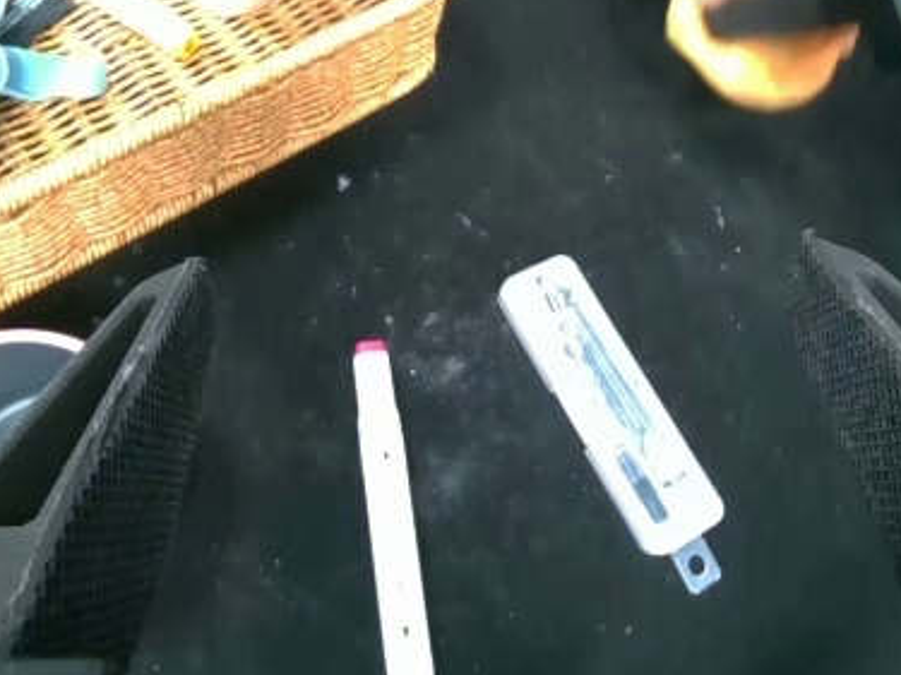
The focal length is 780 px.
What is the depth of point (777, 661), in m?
0.30
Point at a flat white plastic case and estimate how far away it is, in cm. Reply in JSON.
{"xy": [611, 423], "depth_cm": 31.1}
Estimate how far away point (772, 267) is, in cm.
36.6
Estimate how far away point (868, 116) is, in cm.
41.2
